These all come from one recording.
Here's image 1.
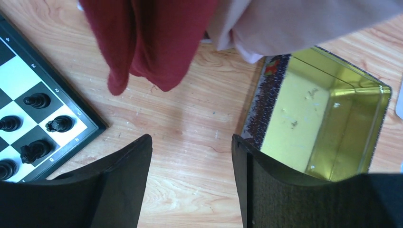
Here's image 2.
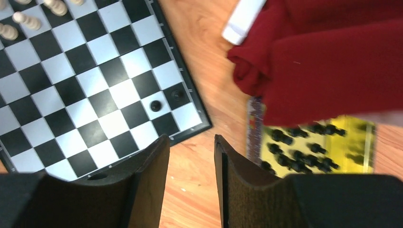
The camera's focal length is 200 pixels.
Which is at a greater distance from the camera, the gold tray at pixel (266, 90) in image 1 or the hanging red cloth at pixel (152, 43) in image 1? the gold tray
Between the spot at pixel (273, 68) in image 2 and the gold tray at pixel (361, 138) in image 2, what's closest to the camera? the spot at pixel (273, 68) in image 2
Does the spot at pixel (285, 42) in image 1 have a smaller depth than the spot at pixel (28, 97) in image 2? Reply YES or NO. YES
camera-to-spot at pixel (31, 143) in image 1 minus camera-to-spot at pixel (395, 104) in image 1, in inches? -6.0 inches
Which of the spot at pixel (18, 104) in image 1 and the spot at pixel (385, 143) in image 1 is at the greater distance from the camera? the spot at pixel (385, 143) in image 1
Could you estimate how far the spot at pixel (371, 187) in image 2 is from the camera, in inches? 1.3 inches
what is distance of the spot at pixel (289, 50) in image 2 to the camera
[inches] 7.1 inches
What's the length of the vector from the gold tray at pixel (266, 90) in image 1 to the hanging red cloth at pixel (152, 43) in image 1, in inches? 7.0 inches
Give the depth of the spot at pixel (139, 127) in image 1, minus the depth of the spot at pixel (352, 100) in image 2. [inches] 3.7 inches
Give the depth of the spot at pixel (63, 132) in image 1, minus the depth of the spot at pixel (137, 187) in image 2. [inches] 5.4 inches
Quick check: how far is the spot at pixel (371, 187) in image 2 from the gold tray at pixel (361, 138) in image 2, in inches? 13.8 inches
